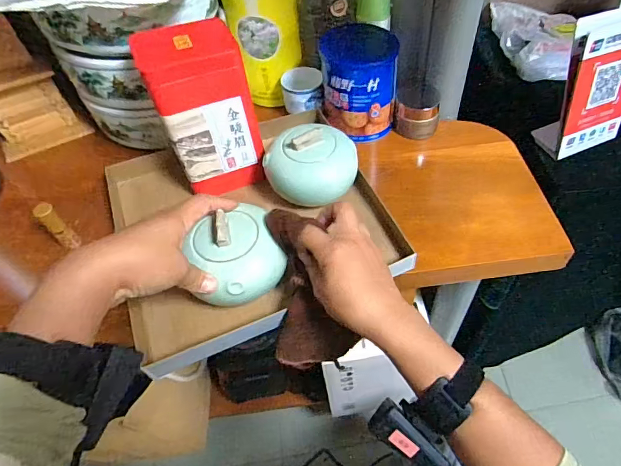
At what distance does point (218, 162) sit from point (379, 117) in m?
0.220

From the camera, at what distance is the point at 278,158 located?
0.496m

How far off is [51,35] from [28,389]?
400mm

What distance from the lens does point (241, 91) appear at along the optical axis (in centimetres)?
46.8

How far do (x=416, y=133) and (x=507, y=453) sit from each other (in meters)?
0.426

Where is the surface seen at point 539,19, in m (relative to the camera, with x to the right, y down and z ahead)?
(0.400, -0.374, 0.700)

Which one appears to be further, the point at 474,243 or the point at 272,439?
the point at 272,439

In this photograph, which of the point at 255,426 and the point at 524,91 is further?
the point at 255,426

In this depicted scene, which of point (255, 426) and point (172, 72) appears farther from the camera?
point (255, 426)

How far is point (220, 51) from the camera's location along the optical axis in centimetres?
44.3

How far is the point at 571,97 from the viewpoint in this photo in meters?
0.493

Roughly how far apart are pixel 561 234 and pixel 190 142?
0.426 metres

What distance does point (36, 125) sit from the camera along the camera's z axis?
0.630 metres

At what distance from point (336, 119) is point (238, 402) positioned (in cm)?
75.8

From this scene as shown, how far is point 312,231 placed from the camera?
389 millimetres

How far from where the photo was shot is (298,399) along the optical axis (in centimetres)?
108.2

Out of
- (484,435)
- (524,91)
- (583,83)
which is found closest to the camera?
(484,435)

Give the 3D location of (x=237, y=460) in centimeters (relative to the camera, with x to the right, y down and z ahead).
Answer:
(-16.4, 53.0, 103.3)

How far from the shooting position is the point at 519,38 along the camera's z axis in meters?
0.673

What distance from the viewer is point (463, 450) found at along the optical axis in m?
0.318

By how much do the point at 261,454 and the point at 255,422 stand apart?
7.5 centimetres

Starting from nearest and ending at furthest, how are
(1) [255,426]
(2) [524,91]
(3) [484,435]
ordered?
(3) [484,435] → (2) [524,91] → (1) [255,426]

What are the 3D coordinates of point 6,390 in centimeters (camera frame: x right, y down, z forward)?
(-15.7, 8.3, 25.1)
